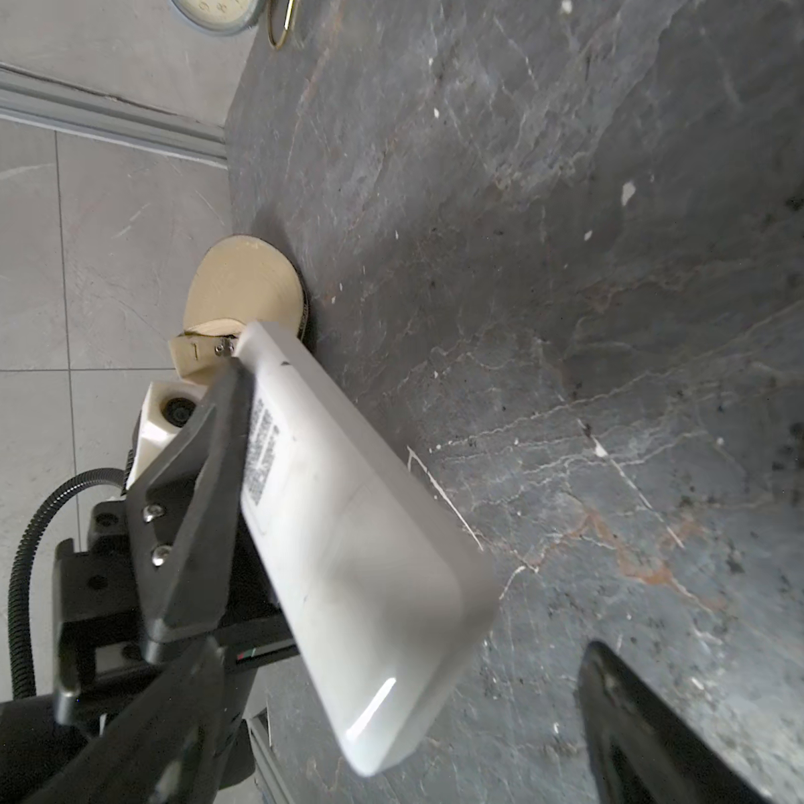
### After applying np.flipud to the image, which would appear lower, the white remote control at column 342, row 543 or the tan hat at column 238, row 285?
the tan hat

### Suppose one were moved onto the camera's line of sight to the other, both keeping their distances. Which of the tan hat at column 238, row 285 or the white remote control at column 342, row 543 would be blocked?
the tan hat

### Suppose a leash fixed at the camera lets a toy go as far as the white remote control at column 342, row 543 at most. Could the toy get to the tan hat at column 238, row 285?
no

